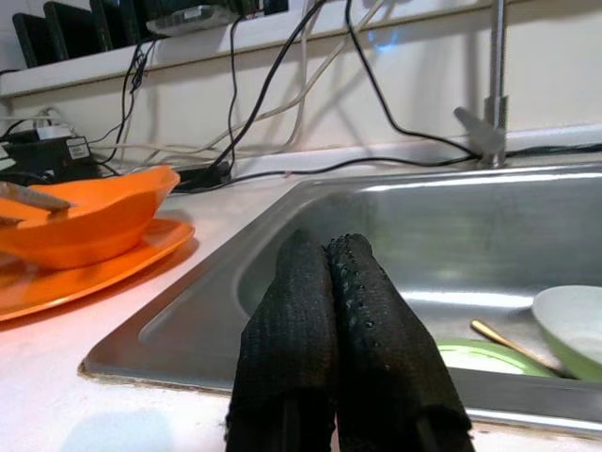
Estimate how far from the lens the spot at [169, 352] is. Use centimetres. 19.8 centimetres.
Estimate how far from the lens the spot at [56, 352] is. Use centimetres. 21.7 centimetres.
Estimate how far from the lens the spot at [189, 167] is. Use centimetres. 64.7 centimetres.
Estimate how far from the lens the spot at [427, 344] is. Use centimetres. 6.2 centimetres.
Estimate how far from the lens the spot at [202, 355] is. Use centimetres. 19.3 centimetres.
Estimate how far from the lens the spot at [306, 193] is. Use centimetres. 51.0 centimetres.
